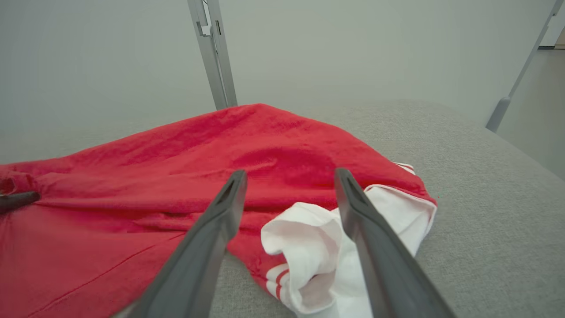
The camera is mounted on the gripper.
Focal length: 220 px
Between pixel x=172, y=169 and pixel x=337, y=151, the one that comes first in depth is pixel x=337, y=151.
